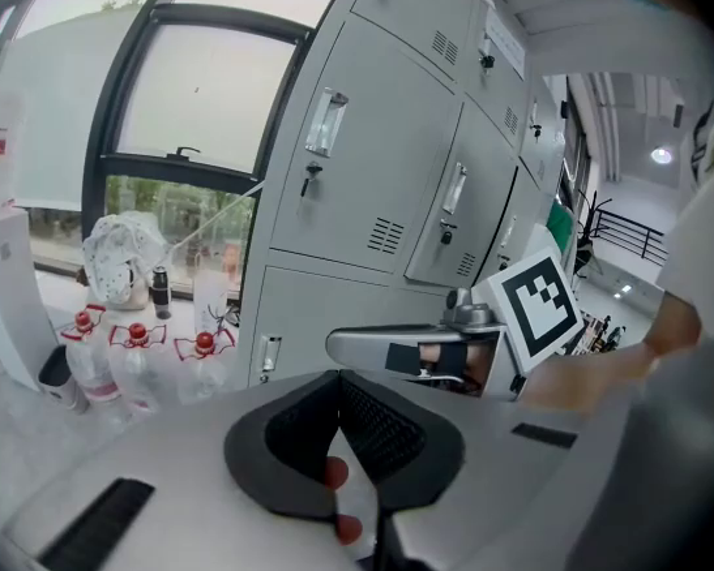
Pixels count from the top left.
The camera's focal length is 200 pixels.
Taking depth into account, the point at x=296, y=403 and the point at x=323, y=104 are 35.6 centimeters apart.
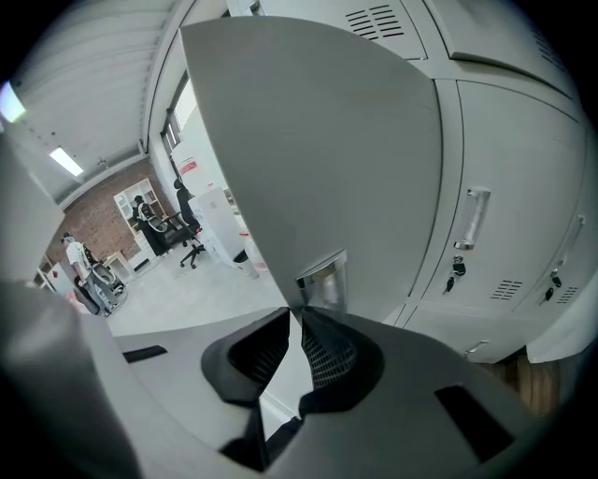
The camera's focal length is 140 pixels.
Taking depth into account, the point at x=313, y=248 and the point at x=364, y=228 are 5.1 centimeters apart.
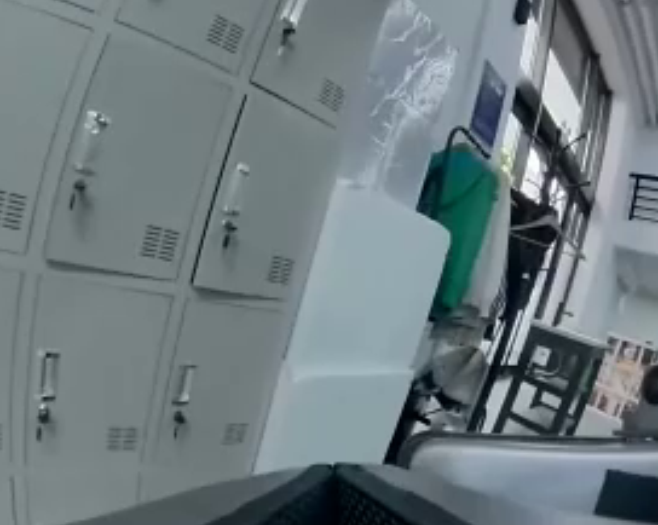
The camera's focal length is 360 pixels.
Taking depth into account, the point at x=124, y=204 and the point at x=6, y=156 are 22.8 centimeters apart.
